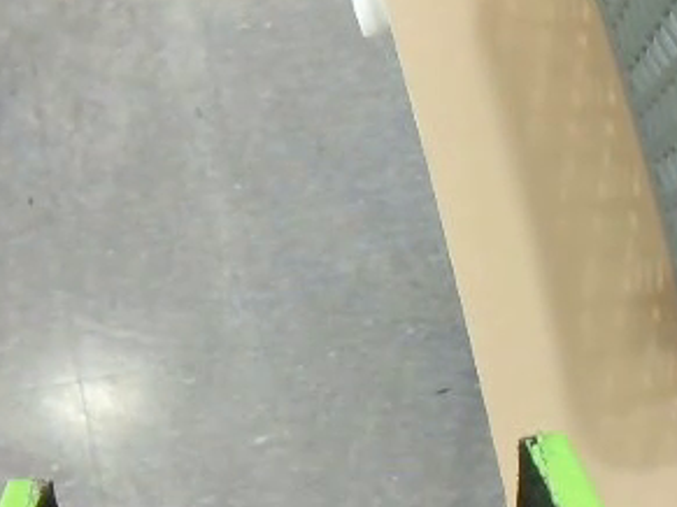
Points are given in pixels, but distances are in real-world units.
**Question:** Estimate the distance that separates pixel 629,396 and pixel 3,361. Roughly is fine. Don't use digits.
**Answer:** One hundred seventeen centimetres

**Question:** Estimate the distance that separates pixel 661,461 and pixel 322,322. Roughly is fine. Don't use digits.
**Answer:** Ninety-two centimetres

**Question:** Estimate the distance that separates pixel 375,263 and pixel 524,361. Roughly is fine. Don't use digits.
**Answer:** Eighty-nine centimetres

